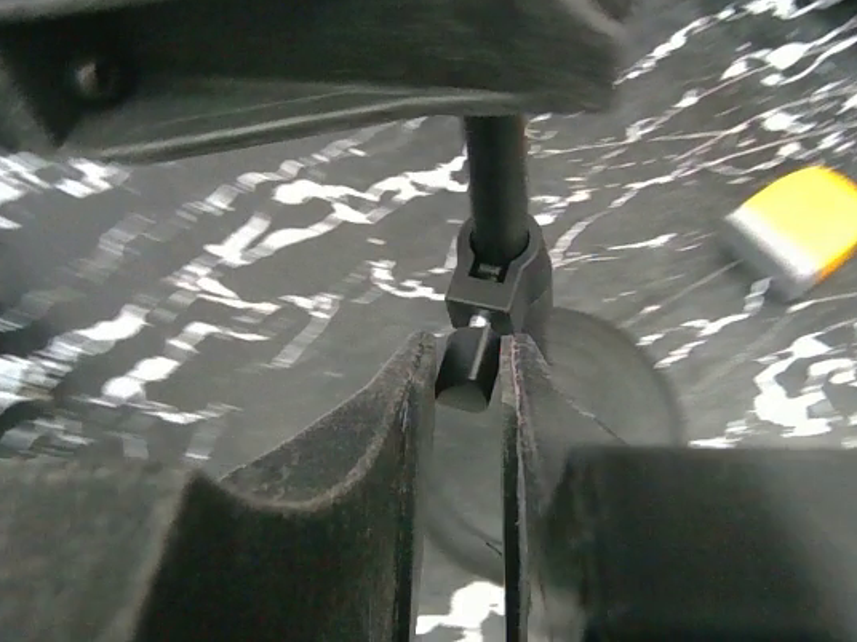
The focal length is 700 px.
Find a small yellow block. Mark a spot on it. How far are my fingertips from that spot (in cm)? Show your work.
Where the fingertips would meet: at (466, 348), depth ≈ 14.9 cm
Small yellow block: at (797, 230), depth ≈ 29.0 cm
Ahead = object depth − fingertip depth = 29.0 − 14.9 = 14.1 cm
Right of the fingertips ≈ 13.1 cm
Down from the fingertips ≈ -3.2 cm
Straight-line distance = √(ahead² + right² + down²) = √(14.1² + 13.1² + (-3.2)²) = 19.5 cm
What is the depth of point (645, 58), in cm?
38.3
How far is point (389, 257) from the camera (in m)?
0.336
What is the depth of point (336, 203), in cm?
35.7
